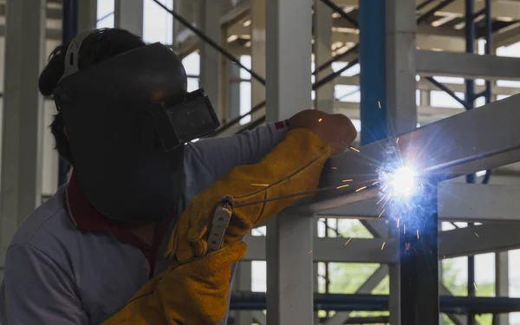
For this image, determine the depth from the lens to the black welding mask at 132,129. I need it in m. Along the camera's viewing axis, the black welding mask at 132,129 is 2.032 metres out.
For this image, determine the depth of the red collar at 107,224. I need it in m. Along the camera's viewing axis, the red collar at 107,224 is 2.144 metres out.
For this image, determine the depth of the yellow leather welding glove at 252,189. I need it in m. Along the camera's viewing axis, the yellow leather welding glove at 252,189 is 1.976 metres out.
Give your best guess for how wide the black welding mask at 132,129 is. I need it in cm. The black welding mask at 132,129 has a width of 26.0 centimetres.
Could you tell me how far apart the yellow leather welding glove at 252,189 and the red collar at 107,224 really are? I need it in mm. As the crow flies, the yellow leather welding glove at 252,189 to the red collar at 107,224 is 321 millimetres.
